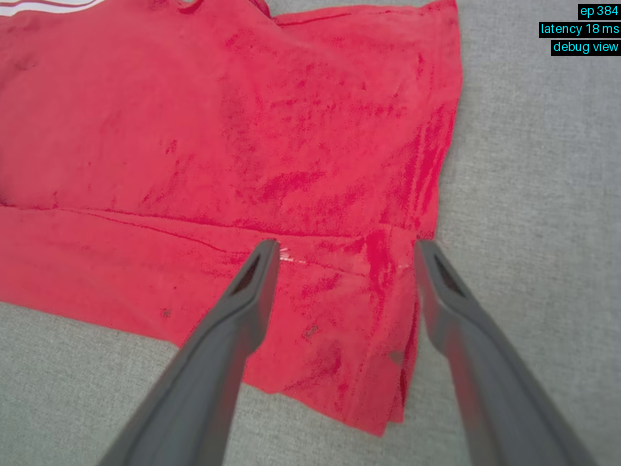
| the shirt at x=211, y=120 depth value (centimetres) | 22 |
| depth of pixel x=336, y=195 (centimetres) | 19 |
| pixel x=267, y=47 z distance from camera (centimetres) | 22 |
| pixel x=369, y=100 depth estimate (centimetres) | 20 |
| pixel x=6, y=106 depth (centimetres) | 29 |
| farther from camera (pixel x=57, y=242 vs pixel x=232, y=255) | pixel x=57, y=242 |
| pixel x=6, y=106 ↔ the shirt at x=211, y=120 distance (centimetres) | 20 |
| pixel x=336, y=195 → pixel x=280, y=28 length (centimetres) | 13 |
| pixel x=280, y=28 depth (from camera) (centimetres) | 23 |
